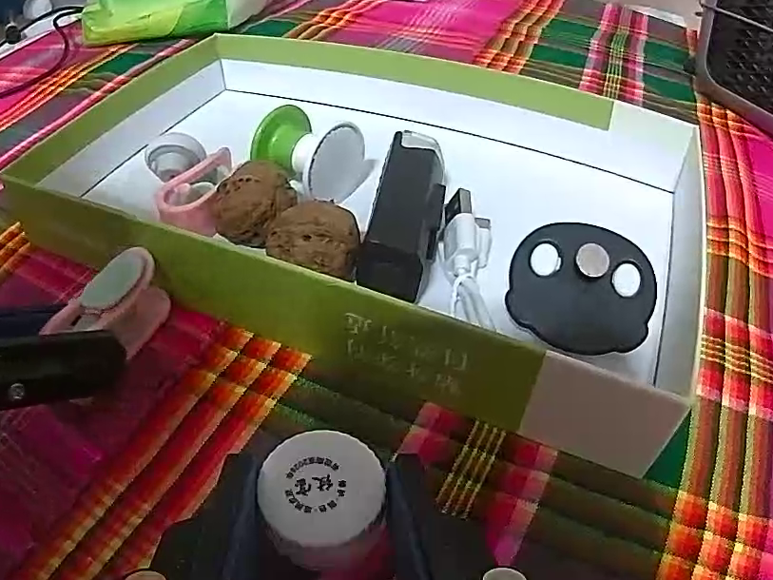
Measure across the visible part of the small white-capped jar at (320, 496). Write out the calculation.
Real size ≈ 3.0 cm
Opposite edges: (320, 430), (320, 568)
Size in pixels = 568 - 430 = 138 px
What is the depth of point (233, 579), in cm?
8.6
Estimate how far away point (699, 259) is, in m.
0.147
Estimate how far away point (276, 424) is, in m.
0.161
